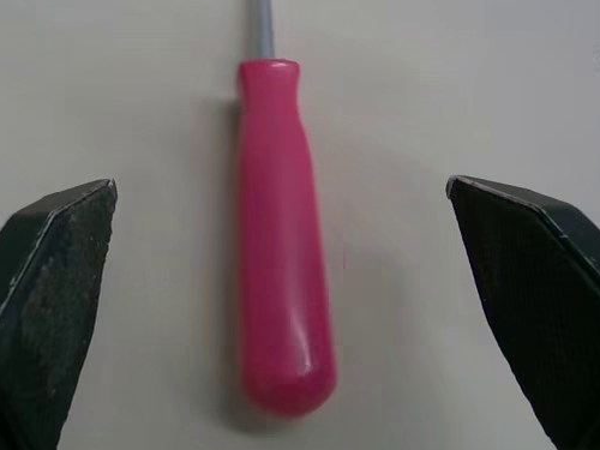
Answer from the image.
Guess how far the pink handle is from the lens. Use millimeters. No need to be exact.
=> 92 millimeters
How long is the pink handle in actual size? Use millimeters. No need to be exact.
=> 83 millimeters
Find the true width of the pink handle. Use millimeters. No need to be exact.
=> 18 millimeters
